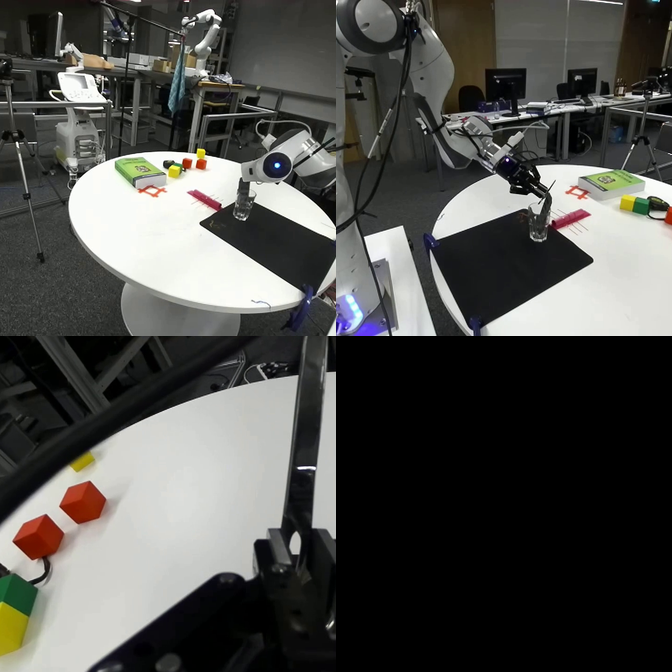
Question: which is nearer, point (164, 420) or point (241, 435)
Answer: point (241, 435)

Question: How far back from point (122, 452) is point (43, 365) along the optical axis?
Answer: ~59.6in

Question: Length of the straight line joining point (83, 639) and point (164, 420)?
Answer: ~19.3in

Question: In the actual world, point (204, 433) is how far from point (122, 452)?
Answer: ~7.7in

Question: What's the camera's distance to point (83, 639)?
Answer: ~18.8in

